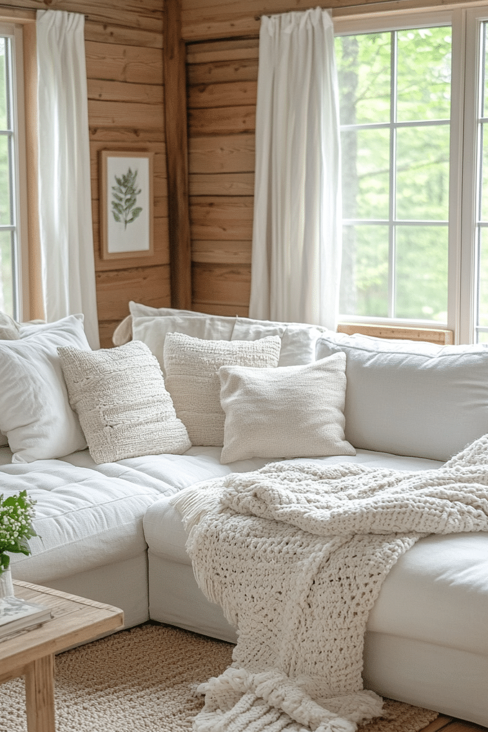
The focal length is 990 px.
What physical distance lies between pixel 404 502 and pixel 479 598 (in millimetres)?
357

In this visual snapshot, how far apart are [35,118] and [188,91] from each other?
36.7 inches

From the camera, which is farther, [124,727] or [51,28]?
[51,28]

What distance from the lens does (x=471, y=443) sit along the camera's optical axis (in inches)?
129

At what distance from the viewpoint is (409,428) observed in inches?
135

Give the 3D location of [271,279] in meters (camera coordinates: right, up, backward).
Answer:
(0.13, 0.41, -4.69)

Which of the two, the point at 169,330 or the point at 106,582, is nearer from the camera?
the point at 106,582

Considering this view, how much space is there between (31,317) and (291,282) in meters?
1.20

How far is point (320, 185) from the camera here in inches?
176

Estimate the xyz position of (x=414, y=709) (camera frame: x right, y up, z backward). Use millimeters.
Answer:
(440, -890, -2559)

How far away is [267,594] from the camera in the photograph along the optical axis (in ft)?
8.77

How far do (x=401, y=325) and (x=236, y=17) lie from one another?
165 cm

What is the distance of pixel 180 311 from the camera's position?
13.3ft

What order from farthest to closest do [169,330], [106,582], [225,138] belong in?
[225,138] > [169,330] > [106,582]

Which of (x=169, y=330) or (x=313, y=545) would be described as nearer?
(x=313, y=545)

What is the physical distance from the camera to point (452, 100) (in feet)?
13.7

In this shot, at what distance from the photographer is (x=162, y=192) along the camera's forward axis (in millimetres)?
4981

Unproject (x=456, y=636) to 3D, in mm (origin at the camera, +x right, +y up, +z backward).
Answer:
(516, -657, -2399)

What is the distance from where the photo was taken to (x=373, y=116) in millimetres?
4425

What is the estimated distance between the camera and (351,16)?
433 cm

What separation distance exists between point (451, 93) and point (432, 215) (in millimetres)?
517

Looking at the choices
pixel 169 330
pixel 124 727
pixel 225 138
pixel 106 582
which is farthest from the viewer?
pixel 225 138

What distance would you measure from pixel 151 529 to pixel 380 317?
1.90 metres
